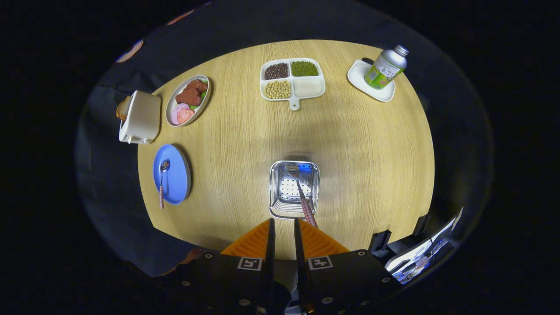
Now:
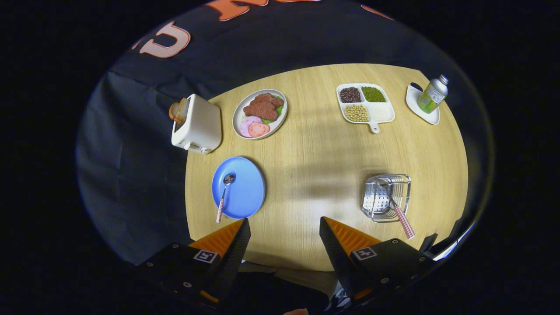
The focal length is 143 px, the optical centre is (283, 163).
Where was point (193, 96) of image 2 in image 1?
[135, 92]
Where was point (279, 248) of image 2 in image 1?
[214, 231]
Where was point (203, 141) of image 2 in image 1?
[143, 133]
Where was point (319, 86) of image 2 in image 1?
[247, 66]
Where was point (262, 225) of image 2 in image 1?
[195, 209]
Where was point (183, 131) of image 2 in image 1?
[125, 127]
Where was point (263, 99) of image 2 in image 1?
[192, 85]
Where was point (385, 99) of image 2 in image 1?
[317, 73]
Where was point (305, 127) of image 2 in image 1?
[224, 110]
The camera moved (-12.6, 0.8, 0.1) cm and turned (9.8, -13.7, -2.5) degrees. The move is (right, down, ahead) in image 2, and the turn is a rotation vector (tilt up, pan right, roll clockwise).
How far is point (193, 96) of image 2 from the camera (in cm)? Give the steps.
Same point in image 1: (135, 92)
Lens distortion: too large to triangulate
Depth by eye: about 38.0 cm
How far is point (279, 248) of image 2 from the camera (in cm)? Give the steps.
Same point in image 1: (214, 231)
Lens distortion: too large to triangulate
Depth by eye: about 34.5 cm
